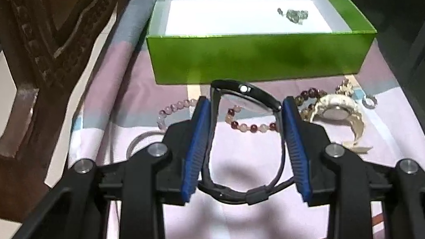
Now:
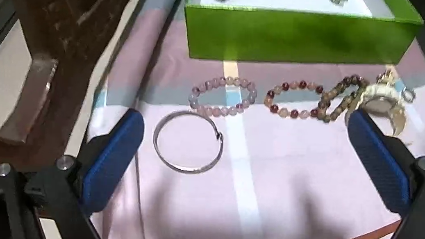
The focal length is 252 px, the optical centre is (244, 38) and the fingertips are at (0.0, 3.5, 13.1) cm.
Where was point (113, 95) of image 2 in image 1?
[88, 120]
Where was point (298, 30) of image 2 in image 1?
[257, 51]
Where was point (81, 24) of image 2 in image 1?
[57, 58]
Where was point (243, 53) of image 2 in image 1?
[205, 76]
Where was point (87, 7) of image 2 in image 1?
[61, 42]
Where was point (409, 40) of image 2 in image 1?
[366, 50]
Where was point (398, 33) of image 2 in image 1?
[356, 44]
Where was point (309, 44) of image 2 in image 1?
[268, 62]
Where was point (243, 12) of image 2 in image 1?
[202, 39]
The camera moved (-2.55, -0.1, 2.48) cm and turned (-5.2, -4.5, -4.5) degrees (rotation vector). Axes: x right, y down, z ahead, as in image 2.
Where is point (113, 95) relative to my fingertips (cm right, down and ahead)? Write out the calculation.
Same point in image 1: (88, 120)
Lens distortion: too large to triangulate
Estimated depth ≈ 18.1 cm
Right of the camera ≈ -10.7 cm
Down from the camera ≈ 4.7 cm
From the fingertips = (right, down, depth) − fingertips = (-10.7, 4.7, 18.1) − (0.0, 3.5, 13.1) = (-10.7, 1.2, 5.0) cm
Between the fingers? no
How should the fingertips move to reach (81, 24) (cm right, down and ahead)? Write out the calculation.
Same point in image 1: (57, 58)
Lens distortion: too large to triangulate
Estimated depth ≈ 15.6 cm
Right of the camera ≈ -11.9 cm
Down from the camera ≈ -1.0 cm
From the fingertips = (right, down, depth) − fingertips = (-11.9, -1.0, 15.6) − (0.0, 3.5, 13.1) = (-11.9, -4.5, 2.5) cm
Between the fingers? no
